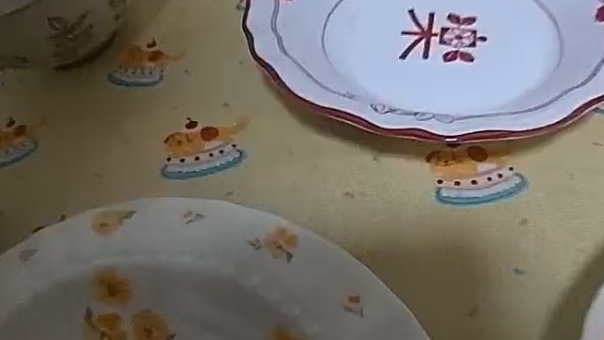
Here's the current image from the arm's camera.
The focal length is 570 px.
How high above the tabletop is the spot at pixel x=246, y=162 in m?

Its height is 0.000 m.

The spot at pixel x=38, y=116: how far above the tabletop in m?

It's 0.000 m up.

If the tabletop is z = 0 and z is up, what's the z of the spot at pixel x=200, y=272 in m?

It's 0.028 m up.

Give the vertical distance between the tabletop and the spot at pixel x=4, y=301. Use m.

Its height is 0.029 m.

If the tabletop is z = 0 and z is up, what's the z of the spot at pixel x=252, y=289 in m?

Its height is 0.030 m.

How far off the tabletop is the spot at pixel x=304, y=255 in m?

It's 0.033 m up.

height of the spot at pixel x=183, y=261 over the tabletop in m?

It's 0.030 m up.

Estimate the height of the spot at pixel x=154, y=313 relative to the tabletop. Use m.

It's 0.018 m up.

